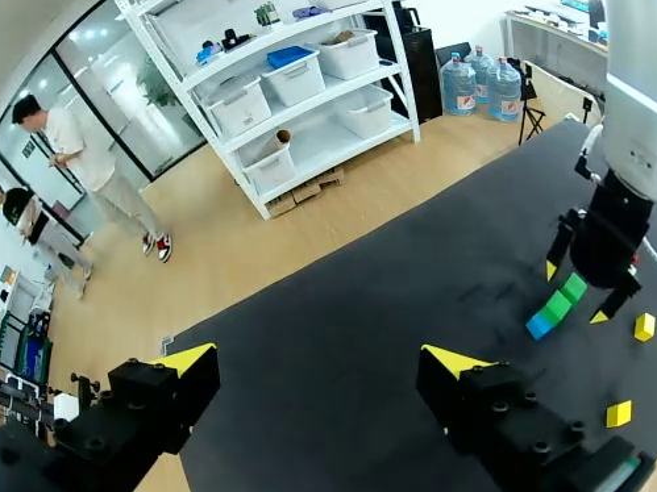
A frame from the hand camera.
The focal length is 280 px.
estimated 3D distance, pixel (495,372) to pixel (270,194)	1.60 m
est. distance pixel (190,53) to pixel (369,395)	1.76 m
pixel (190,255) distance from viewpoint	1.70 m
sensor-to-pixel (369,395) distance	0.32 m
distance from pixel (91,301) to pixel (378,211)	2.52 m
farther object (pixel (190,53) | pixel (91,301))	pixel (91,301)
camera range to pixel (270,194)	1.58 m
